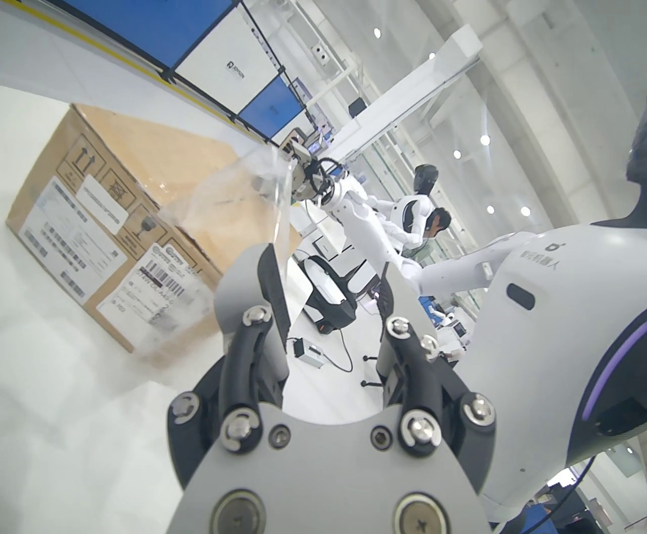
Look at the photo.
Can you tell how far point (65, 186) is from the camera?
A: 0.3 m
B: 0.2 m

B

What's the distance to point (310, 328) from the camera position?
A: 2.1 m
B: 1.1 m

A

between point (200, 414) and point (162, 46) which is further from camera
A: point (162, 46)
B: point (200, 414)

A

